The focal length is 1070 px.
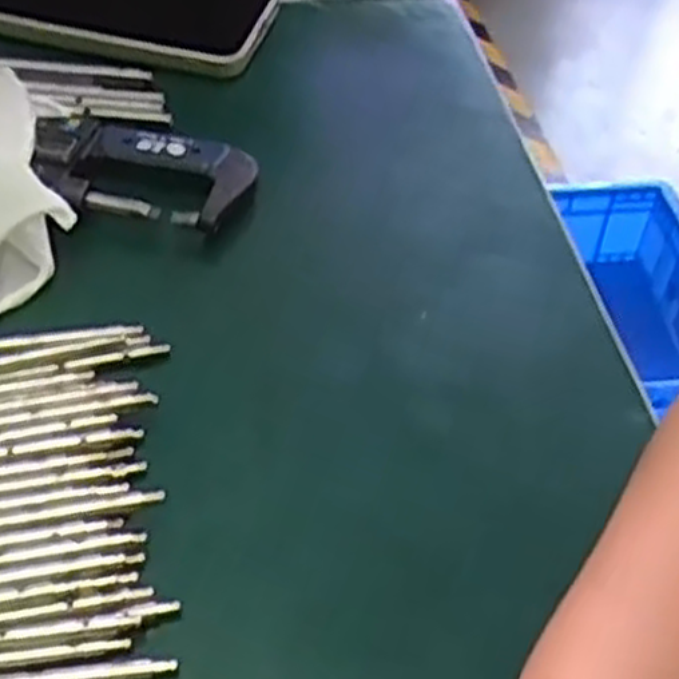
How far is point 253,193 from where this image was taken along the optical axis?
1.413ft

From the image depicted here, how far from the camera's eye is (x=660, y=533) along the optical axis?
0.292 metres

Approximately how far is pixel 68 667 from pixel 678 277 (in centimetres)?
96.3

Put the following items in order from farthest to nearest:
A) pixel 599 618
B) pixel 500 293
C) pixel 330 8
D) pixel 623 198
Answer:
1. pixel 623 198
2. pixel 330 8
3. pixel 500 293
4. pixel 599 618

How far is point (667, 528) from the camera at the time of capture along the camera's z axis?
29.4 cm

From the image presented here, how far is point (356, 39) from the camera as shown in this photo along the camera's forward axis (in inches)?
19.89

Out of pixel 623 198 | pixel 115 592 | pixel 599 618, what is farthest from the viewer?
pixel 623 198

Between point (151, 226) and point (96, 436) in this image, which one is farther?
point (151, 226)

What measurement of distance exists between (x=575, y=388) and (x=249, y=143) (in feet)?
0.570

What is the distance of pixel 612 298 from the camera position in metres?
1.184

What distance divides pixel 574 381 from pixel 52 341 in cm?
18.2

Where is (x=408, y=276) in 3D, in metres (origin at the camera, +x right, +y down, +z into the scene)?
(0.026, -0.024, 0.412)

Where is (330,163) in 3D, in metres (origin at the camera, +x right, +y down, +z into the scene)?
(-0.004, -0.078, 0.476)

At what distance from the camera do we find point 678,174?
186.4cm

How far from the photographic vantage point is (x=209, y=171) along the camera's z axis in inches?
16.81

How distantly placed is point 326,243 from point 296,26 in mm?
133

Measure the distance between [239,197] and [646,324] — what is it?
2.696 ft

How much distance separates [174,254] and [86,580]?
15.7cm

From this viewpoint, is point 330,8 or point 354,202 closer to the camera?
point 354,202

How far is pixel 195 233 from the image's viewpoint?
1.357 ft

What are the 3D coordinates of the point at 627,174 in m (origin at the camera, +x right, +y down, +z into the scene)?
(0.490, -0.282, 1.869)

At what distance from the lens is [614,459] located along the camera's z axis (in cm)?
36.4
